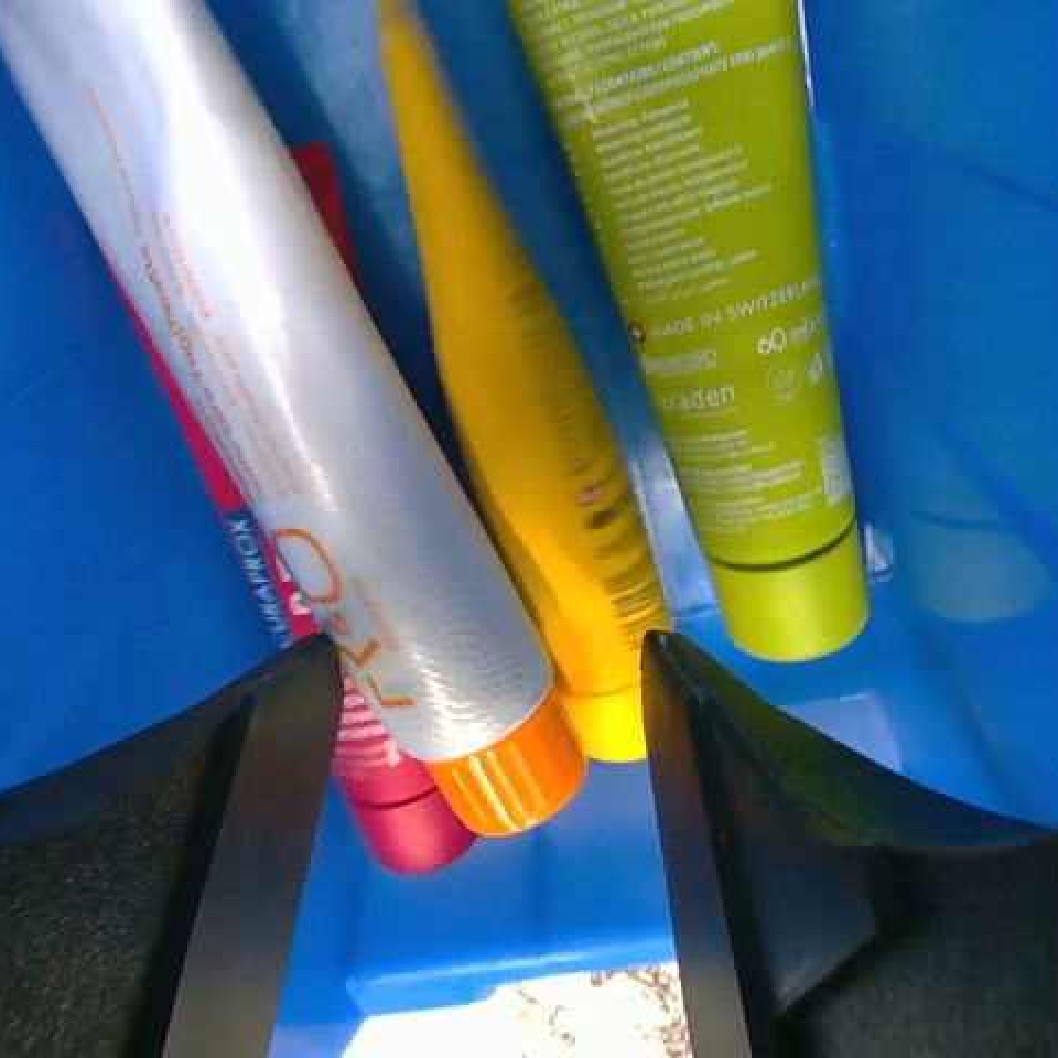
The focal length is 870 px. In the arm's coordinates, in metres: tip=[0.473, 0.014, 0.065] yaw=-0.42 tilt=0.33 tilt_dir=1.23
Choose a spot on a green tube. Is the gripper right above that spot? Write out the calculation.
Green tube: pixel (677, 98)
Where the gripper would land: (488, 648)
Offset right in the image ≈ 0.027 m
Offset up in the image ≈ 0.083 m
Image right, in the arm's axes = (cos(yaw), sin(yaw)) = (cos(-0.42), sin(-0.42)) = (0.913, -0.408)
Image up, in the arm's axes = (-sin(yaw), cos(yaw)) = (0.408, 0.913)
Move = offset right × image right + offset up × image up = 0.027 × (0.913, -0.408) + 0.083 × (0.408, 0.913) = (0.059, 0.065) m
Goal = tip + move = (0.473, 0.014) + (0.059, 0.065) = (0.532, 0.079) m
Length of the move = √(0.059² + 0.065²) = 0.088 m
Lined up (within 0.02 m)? 0.088 ≥ 0.02, so no
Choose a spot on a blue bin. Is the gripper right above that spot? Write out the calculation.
Blue bin: pixel (29, 594)
Where the gripper would land: (488, 648)
Offset right in the image ≈ -0.065 m
Offset up in the image ≈ 0.021 m
Image right, in the arm's axes = (cos(yaw), sin(yaw)) = (cos(-0.42), sin(-0.42)) = (0.913, -0.408)
Image up, in the arm's axes = (-sin(yaw), cos(yaw)) = (0.408, 0.913)
Move = offset right × image right + offset up × image up = -0.065 × (0.913, -0.408) + 0.021 × (0.408, 0.913) = (-0.051, 0.046) m
Goal = tip + move = (0.473, 0.014) + (-0.051, 0.046) = (0.422, 0.060) m
Length of the move = √((-0.051)² + 0.046²) = 0.069 m
Lined up (within 0.02 m)? 0.069 ≥ 0.02, so no
